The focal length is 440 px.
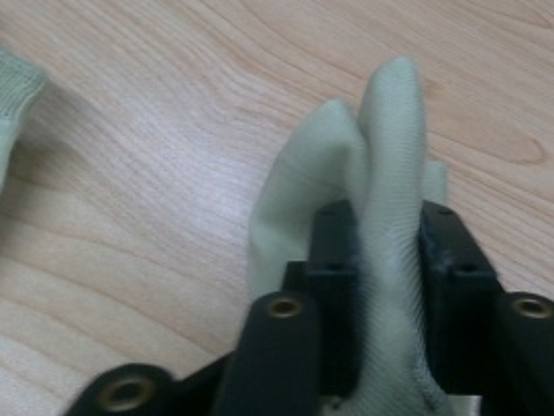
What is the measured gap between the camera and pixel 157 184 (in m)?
0.122

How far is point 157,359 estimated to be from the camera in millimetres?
102

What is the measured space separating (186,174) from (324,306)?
0.065 meters

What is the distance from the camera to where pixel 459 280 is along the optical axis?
0.226 ft

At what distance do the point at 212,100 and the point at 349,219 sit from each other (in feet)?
0.216

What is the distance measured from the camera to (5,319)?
10.5cm

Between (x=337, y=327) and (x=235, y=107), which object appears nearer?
(x=337, y=327)

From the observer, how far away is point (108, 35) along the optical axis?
0.145 meters

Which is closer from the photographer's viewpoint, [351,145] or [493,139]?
[351,145]

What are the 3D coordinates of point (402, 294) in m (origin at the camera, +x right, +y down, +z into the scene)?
(0.023, 0.016, 0.078)

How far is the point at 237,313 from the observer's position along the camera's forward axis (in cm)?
10.7

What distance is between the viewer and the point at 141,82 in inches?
5.41

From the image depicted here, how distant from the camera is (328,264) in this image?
2.94 inches

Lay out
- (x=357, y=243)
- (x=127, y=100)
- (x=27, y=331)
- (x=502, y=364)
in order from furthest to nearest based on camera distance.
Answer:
(x=127, y=100) → (x=27, y=331) → (x=357, y=243) → (x=502, y=364)

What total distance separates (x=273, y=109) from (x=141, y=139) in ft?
0.126

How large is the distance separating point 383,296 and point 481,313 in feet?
0.056

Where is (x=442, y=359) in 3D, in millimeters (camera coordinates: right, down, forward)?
(28, 26, 72)

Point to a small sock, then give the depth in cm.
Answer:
(385, 180), 8.7 cm
